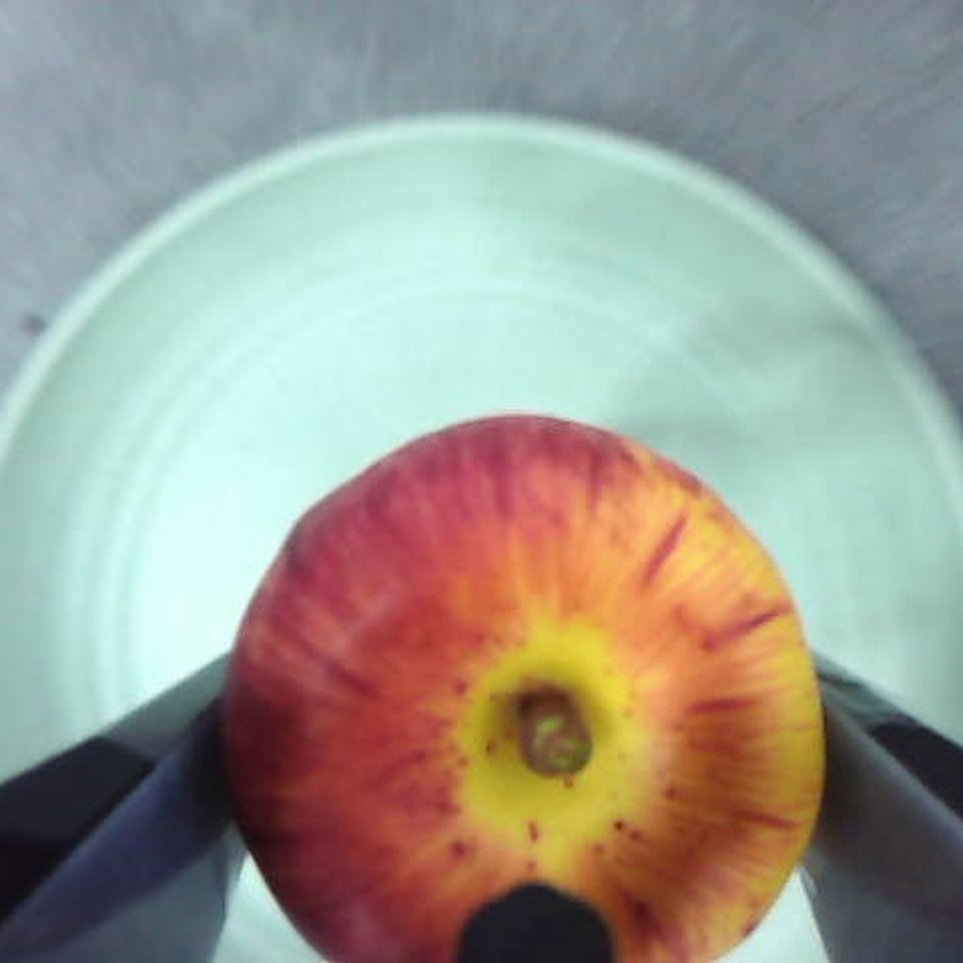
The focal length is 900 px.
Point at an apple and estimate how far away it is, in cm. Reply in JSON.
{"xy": [520, 667], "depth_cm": 8.7}
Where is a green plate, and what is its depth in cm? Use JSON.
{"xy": [392, 281], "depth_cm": 20.9}
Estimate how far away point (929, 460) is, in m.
0.189
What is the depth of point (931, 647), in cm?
18.5
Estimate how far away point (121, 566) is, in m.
0.209
